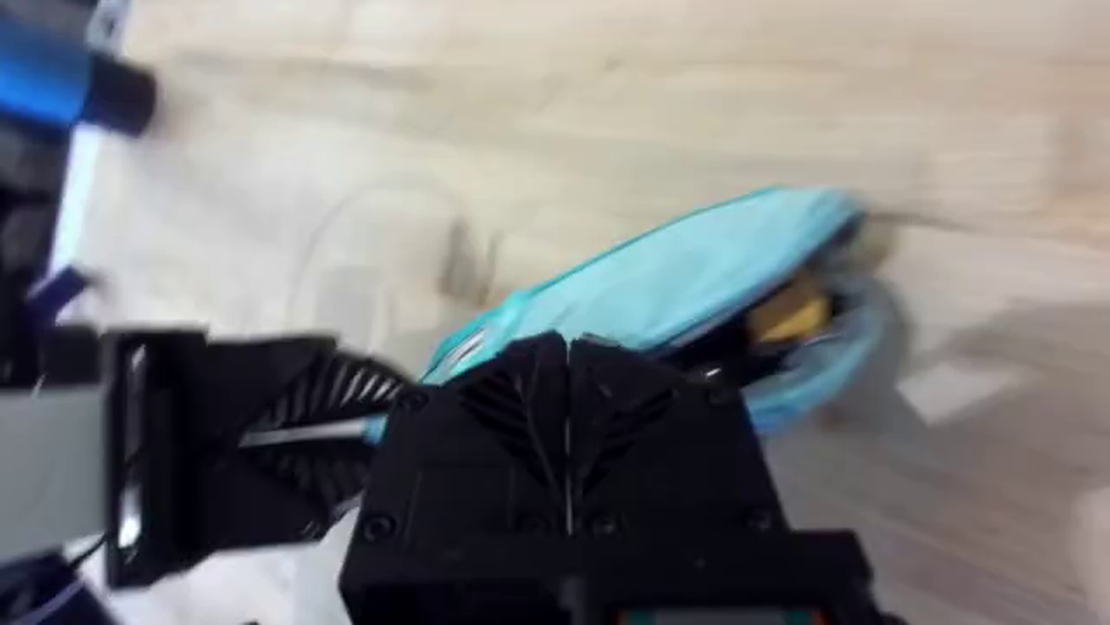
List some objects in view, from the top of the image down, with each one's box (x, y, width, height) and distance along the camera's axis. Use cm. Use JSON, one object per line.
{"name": "blue black cylinder", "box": [0, 17, 156, 118], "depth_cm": 56.2}
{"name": "yellow object", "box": [746, 269, 85, 73], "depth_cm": 23.4}

